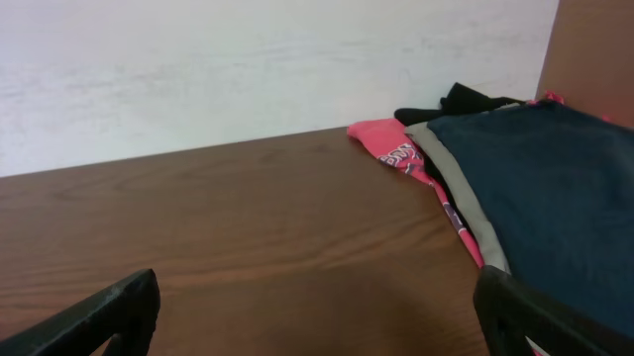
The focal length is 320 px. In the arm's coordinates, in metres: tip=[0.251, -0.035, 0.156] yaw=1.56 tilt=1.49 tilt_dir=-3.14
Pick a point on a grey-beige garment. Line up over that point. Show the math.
Grey-beige garment: at (479, 220)
Spot straight below the gripper: below the picture
Gap right in the picture ≈ 0.145 m
Gap up in the picture ≈ 0.188 m
Picture right, in the arm's axes = (cos(yaw), sin(yaw)) = (cos(1.56), sin(1.56)) = (0.011, 1.000)
Picture up, in the arm's axes = (-sin(yaw), cos(yaw)) = (-1.000, 0.011)
Move = gap right × picture right + gap up × picture up = 0.145 × (0.011, 1.000) + 0.188 × (-1.000, 0.011) = (-0.186, 0.147) m
Target = tip + move = (0.251, -0.035) + (-0.186, 0.147) = (0.065, 0.112) m
Length of the move = √((-0.186)² + 0.147²) = 0.237 m
Already lined up (within 0.02 m)? 0.237 ≥ 0.02, so no
